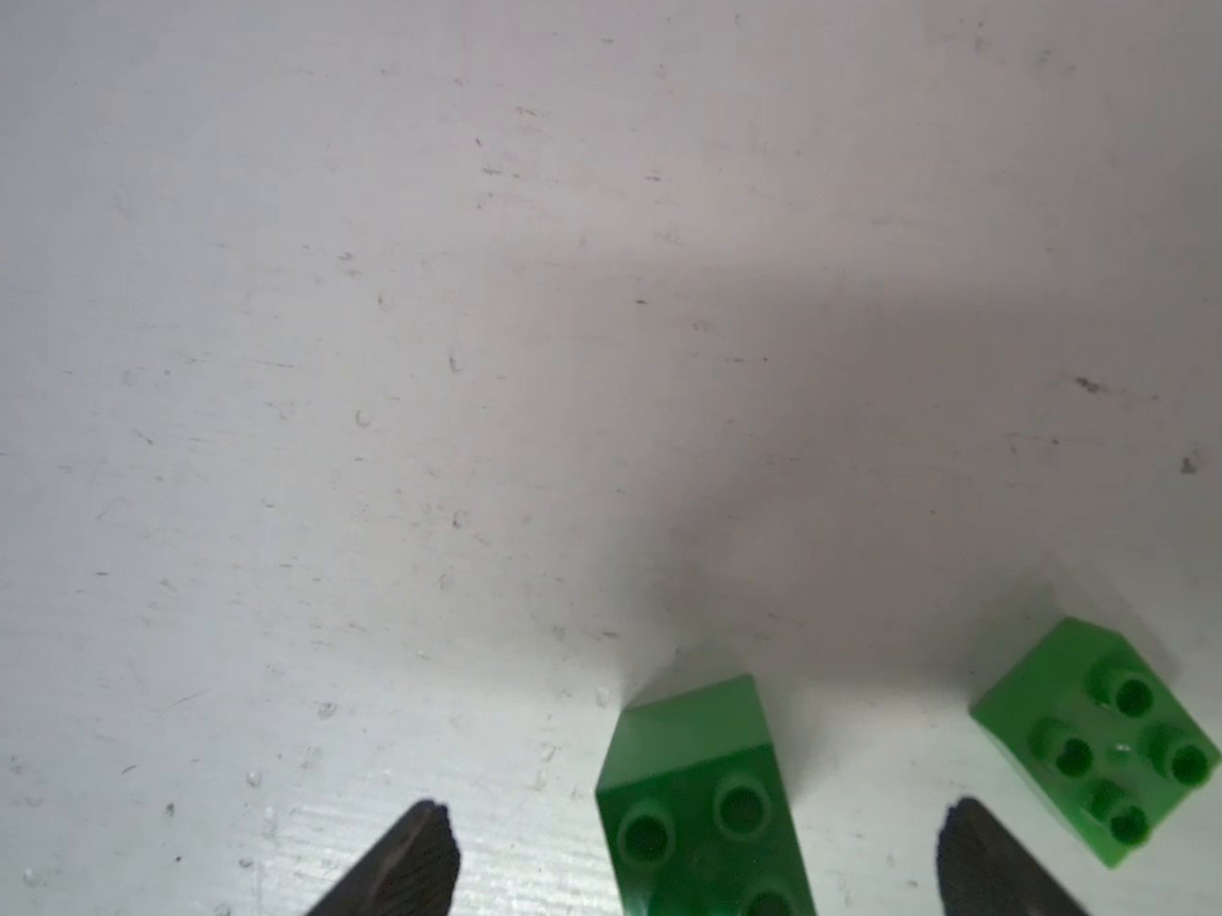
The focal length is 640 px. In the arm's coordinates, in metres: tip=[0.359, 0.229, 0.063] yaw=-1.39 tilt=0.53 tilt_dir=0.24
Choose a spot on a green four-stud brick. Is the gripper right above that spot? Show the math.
Green four-stud brick: at (709, 853)
Going straight down, the gripper lands at: (704, 792)
Gap right in the picture ~ 0.001 m
Gap up in the picture ~ -0.009 m
Picture right, in the arm's axes = (cos(yaw), sin(yaw)) = (cos(-1.39), sin(-1.39)) = (0.180, -0.984)
Picture up, in the arm's axes = (-sin(yaw), cos(yaw)) = (0.984, 0.180)
Move = gap right * picture right + gap up * picture up = 0.001 * (0.180, -0.984) + (-0.009) * (0.984, 0.180) = (-0.009, -0.003) m
Goal = tip + move = (0.359, 0.229) + (-0.009, -0.003) = (0.350, 0.226) m
Distance to move = sqrt((-0.009)**2 + (-0.003)**2) = 0.009 m
Lined up (within 0.02 m)? 0.009 < 0.02, so yes
